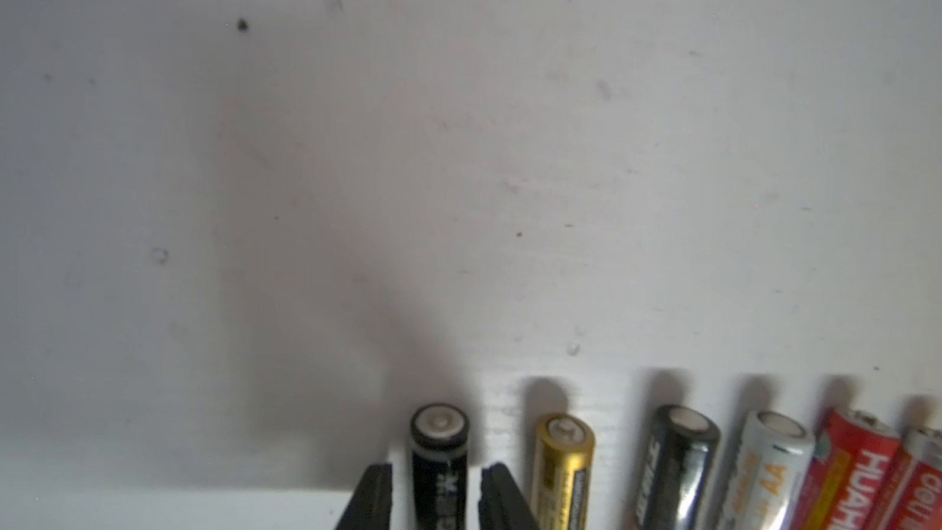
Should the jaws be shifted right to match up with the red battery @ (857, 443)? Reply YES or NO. YES
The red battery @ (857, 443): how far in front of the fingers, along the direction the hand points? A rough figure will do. 1 centimeter
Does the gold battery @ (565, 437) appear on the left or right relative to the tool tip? Right
